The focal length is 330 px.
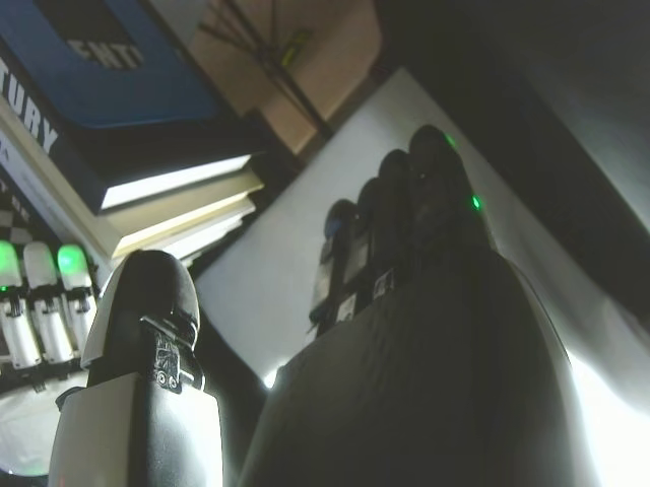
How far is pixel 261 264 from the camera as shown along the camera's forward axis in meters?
0.527

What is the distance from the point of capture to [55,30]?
8.94 inches

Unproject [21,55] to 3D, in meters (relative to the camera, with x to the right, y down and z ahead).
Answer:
(-0.207, -0.129, 0.204)

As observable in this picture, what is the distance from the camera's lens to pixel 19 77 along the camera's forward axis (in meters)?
0.202

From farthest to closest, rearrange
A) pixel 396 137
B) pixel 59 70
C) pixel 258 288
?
pixel 258 288
pixel 396 137
pixel 59 70

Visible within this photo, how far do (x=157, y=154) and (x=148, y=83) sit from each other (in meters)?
0.072

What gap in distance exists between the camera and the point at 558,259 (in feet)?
1.505

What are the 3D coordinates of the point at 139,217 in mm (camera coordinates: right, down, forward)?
(-152, -30, 244)

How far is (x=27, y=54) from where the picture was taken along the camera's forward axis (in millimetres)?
207

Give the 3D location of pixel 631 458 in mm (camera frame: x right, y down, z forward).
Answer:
(377, 266, 432)

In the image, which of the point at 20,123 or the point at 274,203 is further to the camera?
the point at 274,203

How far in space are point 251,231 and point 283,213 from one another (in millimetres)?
75

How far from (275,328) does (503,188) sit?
1.331ft

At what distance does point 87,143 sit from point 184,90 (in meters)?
0.111

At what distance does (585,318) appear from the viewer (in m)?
0.462

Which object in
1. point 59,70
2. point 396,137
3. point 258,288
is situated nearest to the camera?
point 59,70

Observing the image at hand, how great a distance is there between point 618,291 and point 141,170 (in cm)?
60.8

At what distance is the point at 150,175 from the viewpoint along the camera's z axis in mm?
229

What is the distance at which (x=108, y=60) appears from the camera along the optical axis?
0.247m

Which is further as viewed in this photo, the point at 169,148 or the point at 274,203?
the point at 274,203

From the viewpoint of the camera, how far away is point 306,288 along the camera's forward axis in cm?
50.0

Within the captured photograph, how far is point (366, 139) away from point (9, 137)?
0.984ft
